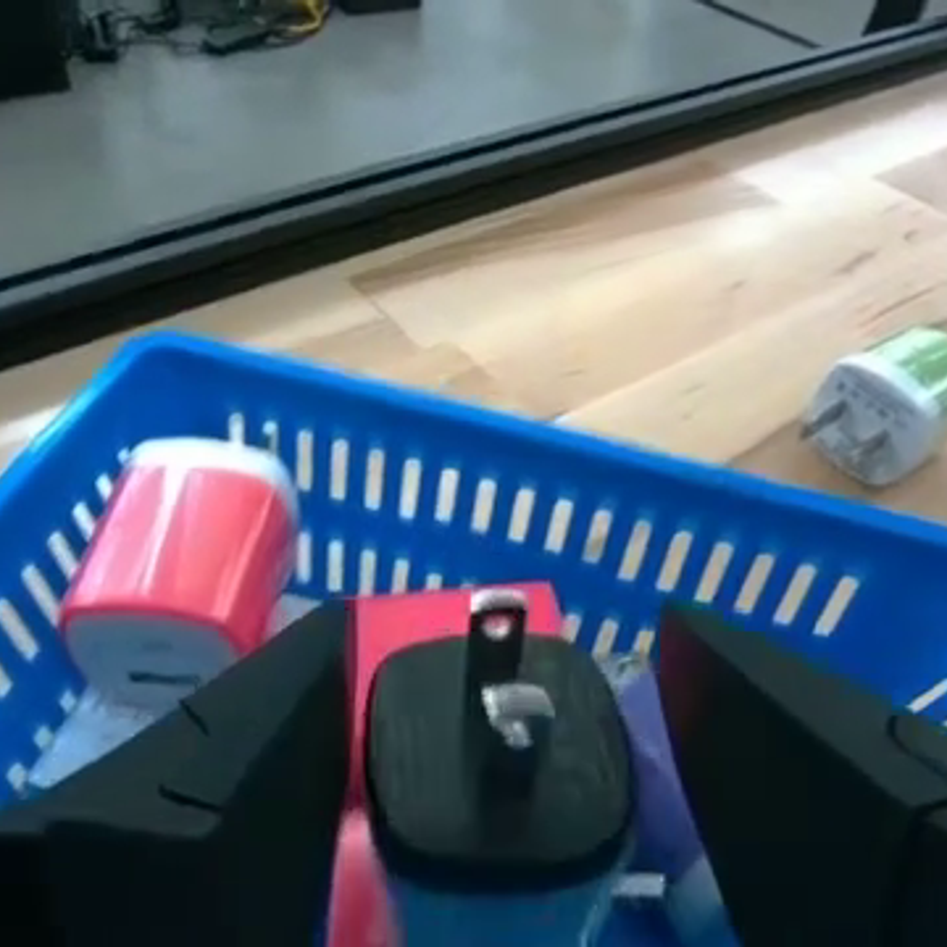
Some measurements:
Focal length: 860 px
The gripper's vertical error to the green plug, expressed in its own frame, is 0.4 cm up.
The pink-and-white block is positioned to the gripper's left.
Along where the gripper points, the separation between its tips and the blue slotted plastic basket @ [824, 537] is 3.2 cm.
The arm's lateral step to align the jaws with the green plug is 10.2 cm right.
The gripper's remaining advance to be level with the green plug is 10.6 cm.
The blue slotted plastic basket lies to the gripper's right.
